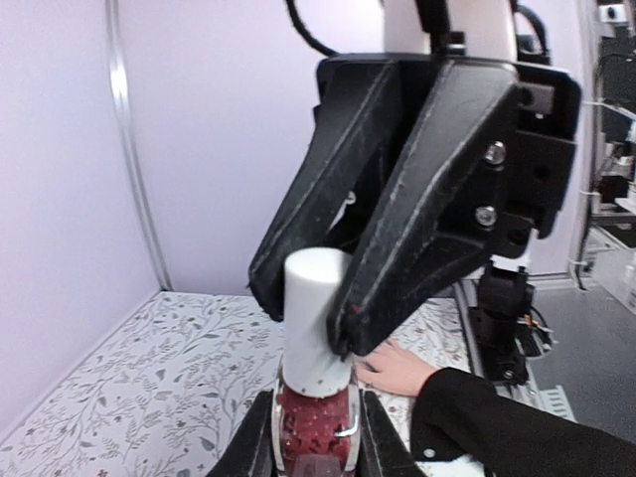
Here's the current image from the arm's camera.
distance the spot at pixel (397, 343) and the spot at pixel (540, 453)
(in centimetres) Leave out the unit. 29.7
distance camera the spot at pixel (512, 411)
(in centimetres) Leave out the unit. 31.4
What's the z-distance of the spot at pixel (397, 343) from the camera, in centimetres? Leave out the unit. 52.6
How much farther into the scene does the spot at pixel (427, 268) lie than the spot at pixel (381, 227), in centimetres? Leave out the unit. 2.4
